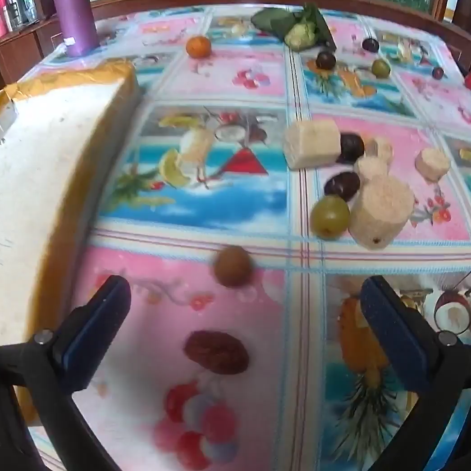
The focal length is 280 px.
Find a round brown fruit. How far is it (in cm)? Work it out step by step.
Location: (232, 262)
Opposite edges: (233, 245), (233, 287)
Span in pixels = 287 − 245 = 42 px
Physical span ≈ 2.1 cm
Distance = focal length × physical span ÷ span in pixels = 280 × 2.1 ÷ 42 = 14.0 cm
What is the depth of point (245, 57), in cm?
31.6
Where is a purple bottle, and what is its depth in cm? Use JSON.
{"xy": [80, 30], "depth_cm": 34.3}
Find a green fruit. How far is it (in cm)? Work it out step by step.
Location: (330, 213)
Opposite edges: (329, 195), (329, 239)
Span in pixels = 239 − 195 = 44 px
Physical span ≈ 2.5 cm
Distance = focal length × physical span ÷ span in pixels = 280 × 2.5 ÷ 44 = 15.9 cm
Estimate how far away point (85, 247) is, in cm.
15.0
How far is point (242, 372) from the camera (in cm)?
11.0
